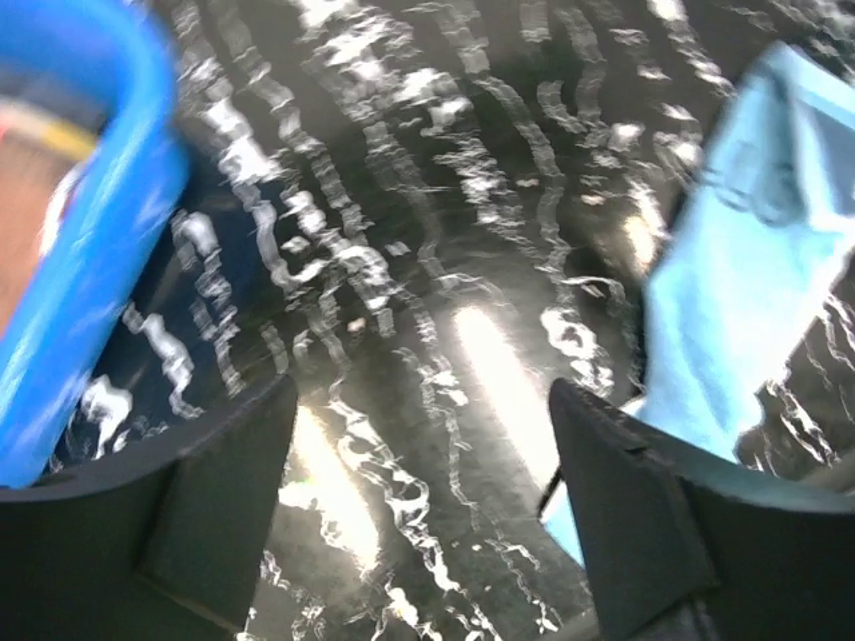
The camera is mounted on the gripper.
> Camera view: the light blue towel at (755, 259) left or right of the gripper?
Right
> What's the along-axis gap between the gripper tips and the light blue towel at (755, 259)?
19.8 centimeters
